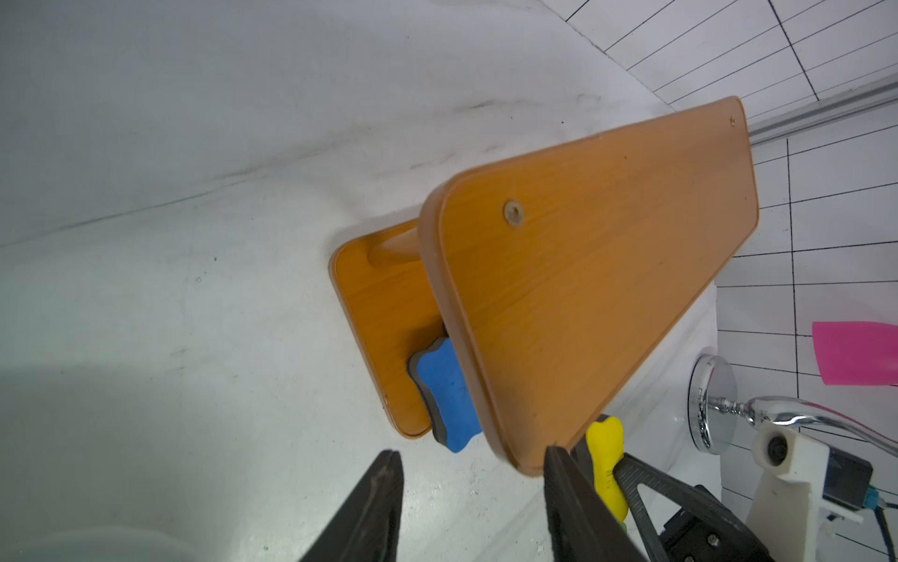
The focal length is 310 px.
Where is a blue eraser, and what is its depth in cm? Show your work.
Position in the image: (435, 369)
Endpoints: (427, 349), (463, 447)
Apparent size = sqrt((463 - 427)^2 + (447 - 349)^2) = 104 px
Physical size: about 7.1 cm
Distance from the camera = focal length * physical size / apparent size = 310 * 7.1 / 104 = 21.2 cm
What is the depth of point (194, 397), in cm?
16.3
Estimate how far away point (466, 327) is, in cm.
9.0
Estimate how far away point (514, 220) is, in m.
0.102
